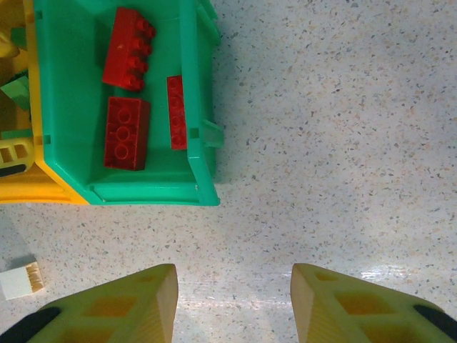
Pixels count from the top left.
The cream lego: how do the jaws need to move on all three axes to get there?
To bring the fingertips to the cream lego, the gripper must move 23.1cm left, 16.4cm down and 14.9cm forward.
